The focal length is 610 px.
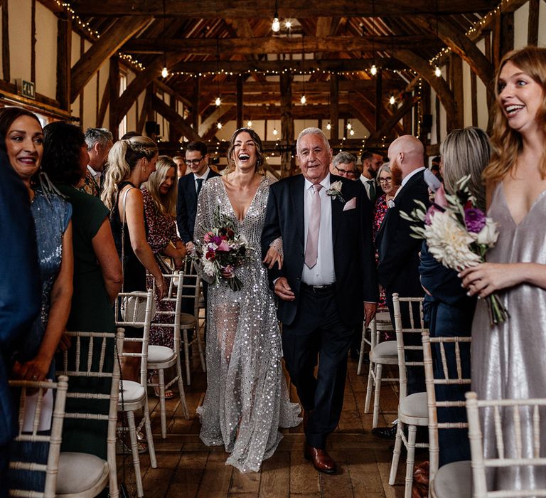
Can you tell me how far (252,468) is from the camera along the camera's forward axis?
137 inches

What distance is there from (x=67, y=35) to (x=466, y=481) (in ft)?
33.7

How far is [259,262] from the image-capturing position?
389cm

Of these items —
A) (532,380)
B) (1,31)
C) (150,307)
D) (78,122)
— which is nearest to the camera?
(532,380)

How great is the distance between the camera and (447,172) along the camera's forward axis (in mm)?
2520

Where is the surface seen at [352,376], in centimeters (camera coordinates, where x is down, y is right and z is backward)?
(115, 72, -547)

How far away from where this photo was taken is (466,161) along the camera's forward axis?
2.50m

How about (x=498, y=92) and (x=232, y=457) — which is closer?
(x=498, y=92)

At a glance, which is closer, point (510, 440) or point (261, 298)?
point (510, 440)

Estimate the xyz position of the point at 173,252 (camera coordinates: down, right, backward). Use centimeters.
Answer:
(3, -81, -493)

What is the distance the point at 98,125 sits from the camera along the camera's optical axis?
41.6 ft

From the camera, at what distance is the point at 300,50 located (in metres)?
13.3

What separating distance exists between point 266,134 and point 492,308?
23906 mm

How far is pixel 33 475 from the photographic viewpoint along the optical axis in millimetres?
2020

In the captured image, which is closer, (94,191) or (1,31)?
(94,191)

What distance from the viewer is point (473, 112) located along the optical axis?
479 inches

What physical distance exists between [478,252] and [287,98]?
1444 cm

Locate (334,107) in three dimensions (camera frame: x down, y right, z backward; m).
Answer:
(-3.73, 1.63, -16.03)

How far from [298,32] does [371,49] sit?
24.1 feet

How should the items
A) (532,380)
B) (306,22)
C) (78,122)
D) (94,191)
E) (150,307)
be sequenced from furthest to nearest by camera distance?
(306,22) > (78,122) > (94,191) > (150,307) > (532,380)

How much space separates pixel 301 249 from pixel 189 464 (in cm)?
142

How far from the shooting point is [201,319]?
7.95m

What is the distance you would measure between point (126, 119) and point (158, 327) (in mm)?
11393
